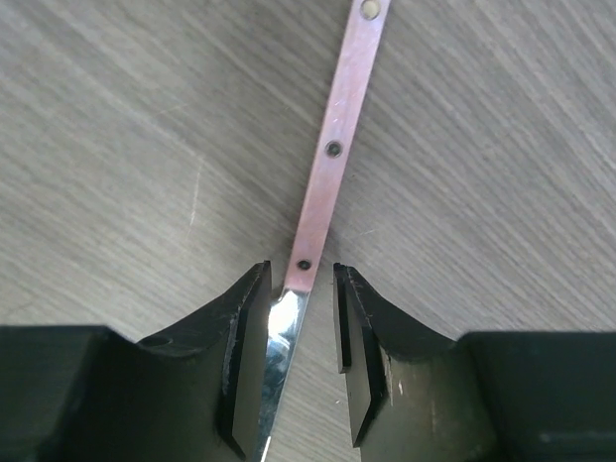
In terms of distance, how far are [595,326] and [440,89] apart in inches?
5.57

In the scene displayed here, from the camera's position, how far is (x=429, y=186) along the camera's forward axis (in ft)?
0.50

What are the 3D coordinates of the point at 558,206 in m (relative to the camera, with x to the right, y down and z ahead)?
(0.106, -0.010, 0.161)

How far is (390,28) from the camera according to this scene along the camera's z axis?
13.2 centimetres

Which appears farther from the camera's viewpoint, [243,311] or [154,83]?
[154,83]

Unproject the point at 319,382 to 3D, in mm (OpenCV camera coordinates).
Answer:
(6, 71, 183)

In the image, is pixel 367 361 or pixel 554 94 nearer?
pixel 367 361

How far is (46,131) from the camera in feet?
0.44

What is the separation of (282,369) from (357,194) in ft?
0.28

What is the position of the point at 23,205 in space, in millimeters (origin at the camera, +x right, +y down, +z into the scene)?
(-105, -9, 143)

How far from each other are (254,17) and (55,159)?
8.6 cm

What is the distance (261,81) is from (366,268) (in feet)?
0.28

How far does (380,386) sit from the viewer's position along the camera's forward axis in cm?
6.1

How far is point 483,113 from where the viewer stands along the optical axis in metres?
0.14

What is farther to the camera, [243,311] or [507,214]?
[507,214]

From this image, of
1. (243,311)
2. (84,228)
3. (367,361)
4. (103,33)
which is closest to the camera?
(367,361)

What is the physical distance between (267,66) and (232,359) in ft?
0.32

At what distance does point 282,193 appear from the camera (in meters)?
0.15

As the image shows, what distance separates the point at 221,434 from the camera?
2.92 inches

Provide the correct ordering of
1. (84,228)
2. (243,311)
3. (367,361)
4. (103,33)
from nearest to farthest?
1. (367,361)
2. (243,311)
3. (103,33)
4. (84,228)

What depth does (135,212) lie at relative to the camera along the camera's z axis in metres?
0.15

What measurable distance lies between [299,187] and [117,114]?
0.07 metres

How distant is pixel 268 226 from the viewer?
0.504ft
